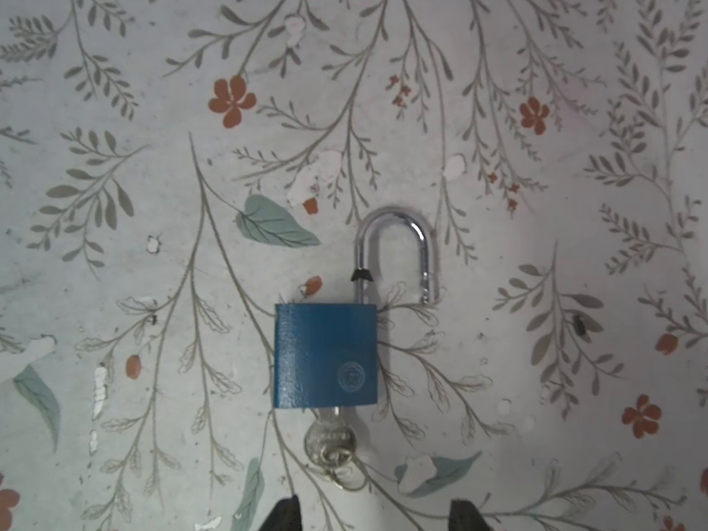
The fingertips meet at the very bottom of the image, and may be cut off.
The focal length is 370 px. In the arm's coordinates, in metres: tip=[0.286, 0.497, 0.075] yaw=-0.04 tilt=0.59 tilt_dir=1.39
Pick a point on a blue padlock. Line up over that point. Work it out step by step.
Blue padlock: at (326, 358)
Spot straight below the gripper: (360, 466)
Error right in the picture ≈ -0.013 m
Error up in the picture ≈ 0.039 m
Picture right, in the arm's axes = (cos(yaw), sin(yaw)) = (cos(-0.04), sin(-0.04)) = (0.999, -0.040)
Picture up, in the arm's axes = (-sin(yaw), cos(yaw)) = (0.040, 0.999)
Move = error right * picture right + error up * picture up = -0.013 * (0.999, -0.040) + 0.039 * (0.040, 0.999) = (-0.011, 0.039) m
New position = tip + move = (0.286, 0.497) + (-0.011, 0.039) = (0.275, 0.536) m
Length of the move = sqrt((-0.011)^2 + 0.039^2) = 0.041 m
Already lined up (within 0.02 m)? 0.041 >= 0.02, so no
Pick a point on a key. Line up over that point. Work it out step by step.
Key: at (330, 442)
Spot straight below the gripper: (360, 466)
Error right in the picture ≈ -0.011 m
Error up in the picture ≈ 0.009 m
Picture right, in the arm's axes = (cos(yaw), sin(yaw)) = (cos(-0.04), sin(-0.04)) = (0.999, -0.040)
Picture up, in the arm's axes = (-sin(yaw), cos(yaw)) = (0.040, 0.999)
Move = error right * picture right + error up * picture up = -0.011 * (0.999, -0.040) + 0.009 * (0.040, 0.999) = (-0.011, 0.009) m
New position = tip + move = (0.286, 0.497) + (-0.011, 0.009) = (0.275, 0.506) m
Length of the move = sqrt((-0.011)^2 + 0.009^2) = 0.014 m
Already lined up (within 0.02 m)? 0.014 < 0.02, so yes
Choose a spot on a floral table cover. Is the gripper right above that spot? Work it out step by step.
Floral table cover: at (24, 266)
Spot straight below the gripper: (360, 466)
Error right in the picture ≈ -0.124 m
Error up in the picture ≈ 0.071 m
Picture right, in the arm's axes = (cos(yaw), sin(yaw)) = (cos(-0.04), sin(-0.04)) = (0.999, -0.040)
Picture up, in the arm's axes = (-sin(yaw), cos(yaw)) = (0.040, 0.999)
Move = error right * picture right + error up * picture up = -0.124 * (0.999, -0.040) + 0.071 * (0.040, 0.999) = (-0.121, 0.076) m
New position = tip + move = (0.286, 0.497) + (-0.121, 0.076) = (0.165, 0.573) m
Length of the move = sqrt((-0.121)^2 + 0.076^2) = 0.143 m
Lined up (within 0.02 m)? 0.143 >= 0.02, so no
